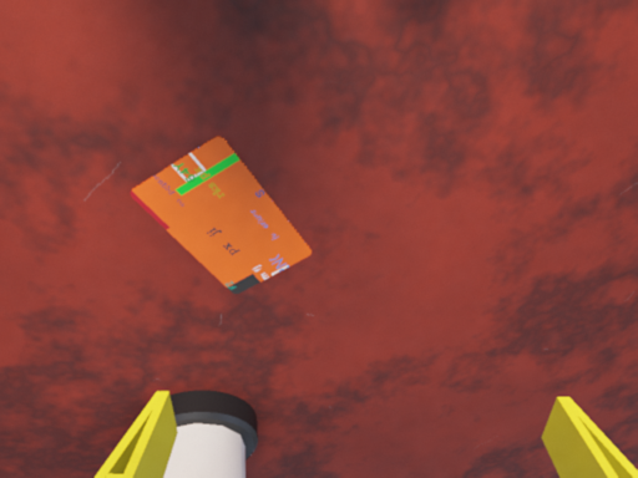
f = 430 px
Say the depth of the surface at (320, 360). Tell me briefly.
About 30.9 cm from the camera.

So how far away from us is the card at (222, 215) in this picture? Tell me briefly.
Roughly 22.3 cm.

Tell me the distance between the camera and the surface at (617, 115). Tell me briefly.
The camera is 22.4 cm from the surface at (617, 115).

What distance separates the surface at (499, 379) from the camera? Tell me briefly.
Estimated at 36.1 cm.

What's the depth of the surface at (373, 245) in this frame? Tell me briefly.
Maybe 25.2 cm.

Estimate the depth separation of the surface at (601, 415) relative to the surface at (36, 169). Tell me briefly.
The surface at (601, 415) is farther by 23.8 cm.

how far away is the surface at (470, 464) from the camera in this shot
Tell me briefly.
The camera is 45.5 cm from the surface at (470, 464).

